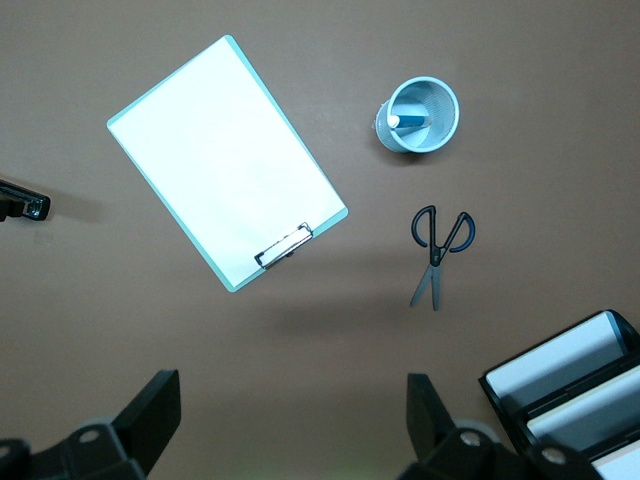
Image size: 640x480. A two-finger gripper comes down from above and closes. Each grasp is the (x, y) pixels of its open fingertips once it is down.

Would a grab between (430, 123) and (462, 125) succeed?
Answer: Yes

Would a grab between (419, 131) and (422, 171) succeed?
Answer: Yes

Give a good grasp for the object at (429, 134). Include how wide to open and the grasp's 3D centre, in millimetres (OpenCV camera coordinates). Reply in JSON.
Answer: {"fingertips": [[380, 124], [447, 146]], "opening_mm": 90, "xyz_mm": [115, -133, 485]}

